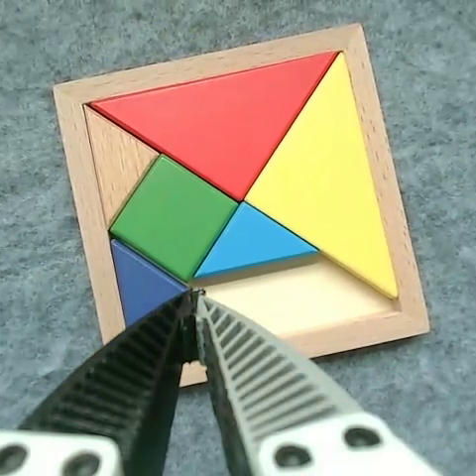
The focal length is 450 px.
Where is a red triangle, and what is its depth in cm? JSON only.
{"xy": [221, 114], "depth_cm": 17.0}
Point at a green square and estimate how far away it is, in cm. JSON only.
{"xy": [174, 215], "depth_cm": 16.8}
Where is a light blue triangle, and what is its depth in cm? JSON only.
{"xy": [251, 243], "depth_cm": 16.7}
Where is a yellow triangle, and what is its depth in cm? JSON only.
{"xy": [330, 188], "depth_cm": 16.8}
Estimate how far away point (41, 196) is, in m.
0.18
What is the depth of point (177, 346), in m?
0.11
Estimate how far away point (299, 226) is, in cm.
16.7
